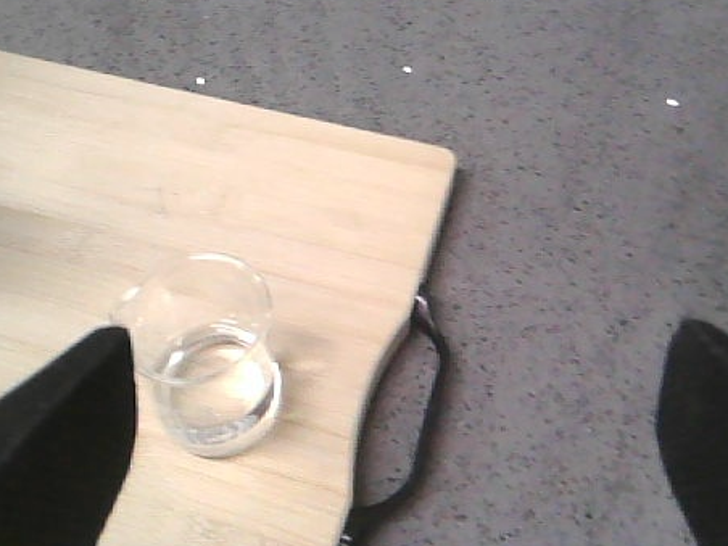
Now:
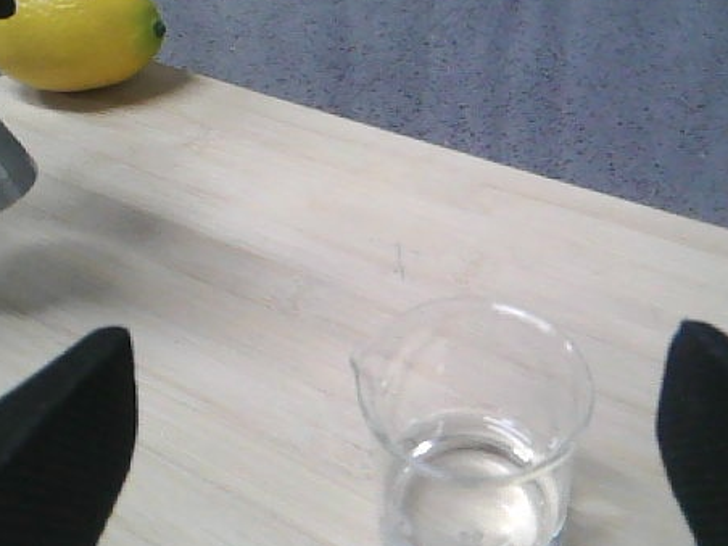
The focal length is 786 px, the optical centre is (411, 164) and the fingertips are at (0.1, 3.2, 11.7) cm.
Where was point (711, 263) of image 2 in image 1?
[396, 170]
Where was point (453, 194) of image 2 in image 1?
[203, 137]
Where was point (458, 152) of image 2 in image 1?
[206, 96]
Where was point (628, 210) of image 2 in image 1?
[341, 133]
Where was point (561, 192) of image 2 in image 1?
[289, 124]
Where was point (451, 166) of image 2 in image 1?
[200, 111]
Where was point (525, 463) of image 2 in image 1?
[249, 344]
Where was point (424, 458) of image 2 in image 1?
[178, 365]
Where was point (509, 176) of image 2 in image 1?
[248, 114]
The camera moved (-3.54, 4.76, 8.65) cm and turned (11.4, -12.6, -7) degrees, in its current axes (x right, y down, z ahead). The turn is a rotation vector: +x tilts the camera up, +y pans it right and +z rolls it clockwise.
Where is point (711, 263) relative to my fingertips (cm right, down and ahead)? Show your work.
In image 1: (396, 170)
Lens distortion: small
Corrected for the turn = (396, 170) rotated by (-11.4, 12.6, 7) degrees = (562, 340)
Parallax in x = 562 - 711 = -149 px
Pixels from centre = 562 - 411 = 151 px
Depth = (focal length * move right - pixels from centre * move ahead) / parallax = (786 * (-3.54) - 151 * 8.65) / (-149) = (-2782.44 - 1306.15) / (-149) = -4088.59 / (-149) = 27.4 cm
Right of the camera = (x - centre x) * depth / focal length = (711 - 411) * 27.4 / 786 = 10.5 cm
Down from the camera = (y - centre y) * depth / focal length = (263 - 164) * 27.4 / 786 = 3.5 cm
Offset = (right, down, depth) - fingertips = (10.5, 3.5, 27.4) - (0.1, 3.2, 11.7) = (10.4, 0.3, 15.7) cm
Would closing now pinch that exact spot? no
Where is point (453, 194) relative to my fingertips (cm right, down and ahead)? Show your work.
In image 1: (203, 137)
Lens distortion: small
Corrected for the turn = (203, 137) rotated by (-11.4, 12.6, 7) degrees = (375, 279)
Parallax in y = 279 - 194 = 85 px
Pixels from centre = 279 - 164 = 115 px
Depth = (focal length * move down - pixels from centre * move ahead) / parallax = (786 * 4.76 - 115 * 8.65) / 85 = (3741.36 - 994.75) / 85 = 2746.61 / 85 = 32.3 cm
Right of the camera = (x - centre x) * depth / focal length = (453 - 411) * 32.3 / 786 = 1.7 cm
Down from the camera = (y - centre y) * depth / focal length = (194 - 164) * 32.3 / 786 = 1.2 cm
Offset = (right, down, depth) - fingertips = (1.7, 1.2, 32.3) - (0.1, 3.2, 11.7) = (1.6, -2.0, 20.6) cm
Would closing now pinch that exact spot? no
